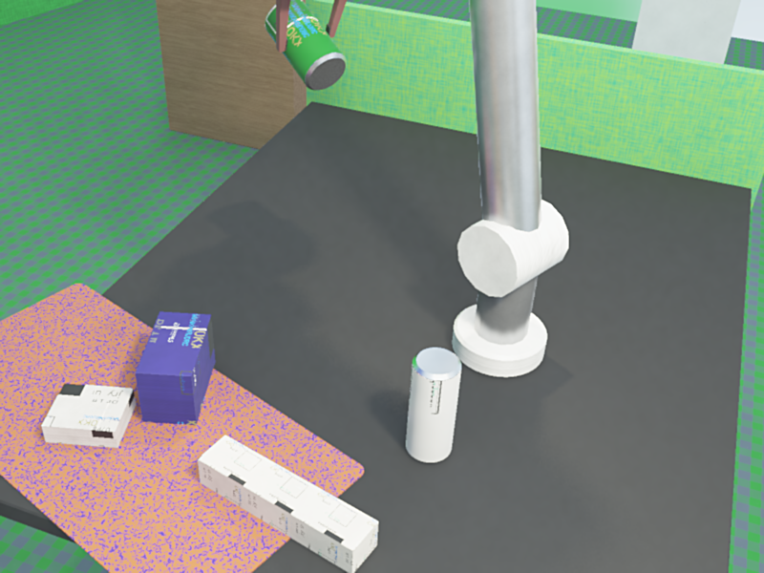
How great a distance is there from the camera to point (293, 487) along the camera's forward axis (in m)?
0.93

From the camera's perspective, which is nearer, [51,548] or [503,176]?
[503,176]

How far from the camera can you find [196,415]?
1.04 m

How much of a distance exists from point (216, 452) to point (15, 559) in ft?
4.13

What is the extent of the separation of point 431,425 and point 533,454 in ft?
0.47

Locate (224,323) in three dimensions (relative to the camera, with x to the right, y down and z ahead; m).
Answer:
(-0.214, 0.050, 1.212)

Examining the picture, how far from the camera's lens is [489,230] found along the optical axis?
1044 millimetres

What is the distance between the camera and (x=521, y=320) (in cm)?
112.8

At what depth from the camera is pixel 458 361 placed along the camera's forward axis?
96.3cm

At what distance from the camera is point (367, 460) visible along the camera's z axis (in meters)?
1.02

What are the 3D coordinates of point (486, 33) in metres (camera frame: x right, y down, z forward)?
(0.112, -0.271, 0.953)

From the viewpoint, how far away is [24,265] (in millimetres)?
2871

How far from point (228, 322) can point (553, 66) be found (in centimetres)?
78.0

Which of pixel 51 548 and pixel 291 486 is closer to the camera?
pixel 291 486

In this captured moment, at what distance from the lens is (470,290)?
129.7 centimetres

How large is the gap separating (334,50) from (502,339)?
0.45m

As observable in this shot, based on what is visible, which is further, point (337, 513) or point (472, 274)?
point (472, 274)

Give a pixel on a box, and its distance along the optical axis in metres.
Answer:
[176, 369], 1.012 metres
